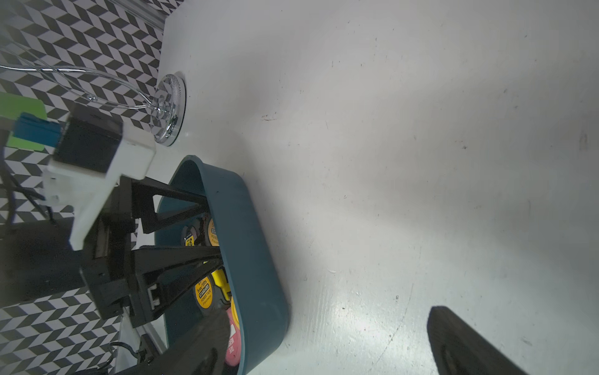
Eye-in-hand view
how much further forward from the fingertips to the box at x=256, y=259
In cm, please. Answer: Roughly 11.0 cm.
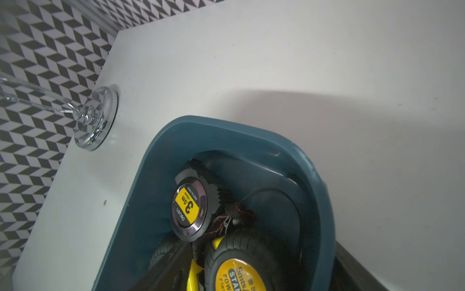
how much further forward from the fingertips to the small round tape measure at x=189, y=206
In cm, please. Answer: Roughly 4.1 cm.
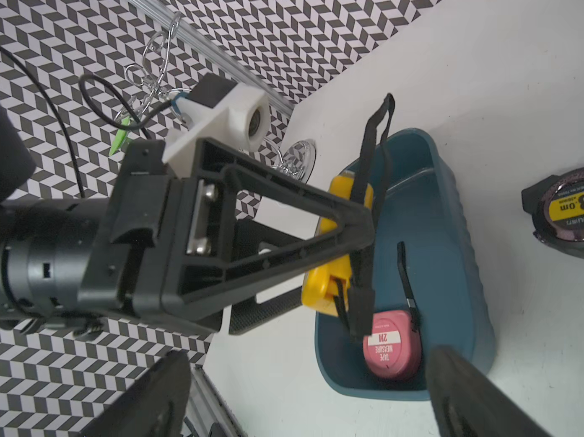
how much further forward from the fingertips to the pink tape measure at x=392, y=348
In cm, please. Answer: Roughly 11.4 cm.
